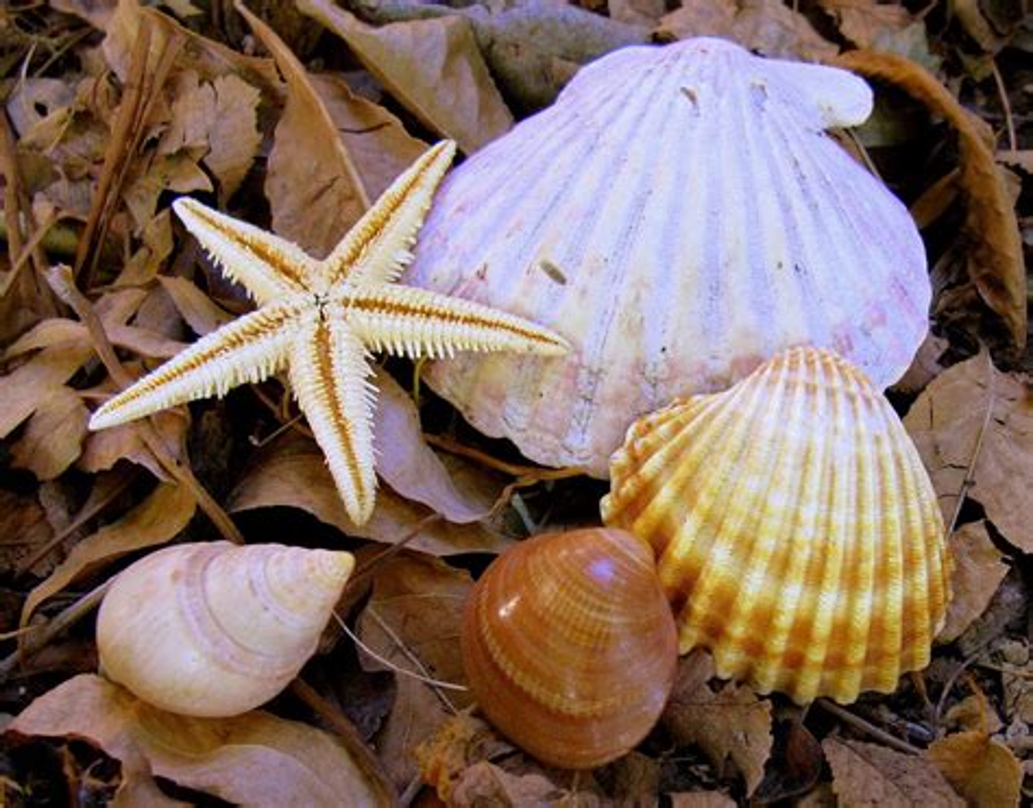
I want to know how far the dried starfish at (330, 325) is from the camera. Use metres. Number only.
0.368
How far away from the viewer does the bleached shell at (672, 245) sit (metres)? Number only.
0.368
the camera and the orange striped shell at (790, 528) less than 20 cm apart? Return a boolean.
false
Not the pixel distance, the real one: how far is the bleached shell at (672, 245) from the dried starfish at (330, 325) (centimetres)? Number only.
6.9
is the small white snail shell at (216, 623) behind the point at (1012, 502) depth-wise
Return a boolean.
false
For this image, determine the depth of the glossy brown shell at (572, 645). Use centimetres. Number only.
32.7
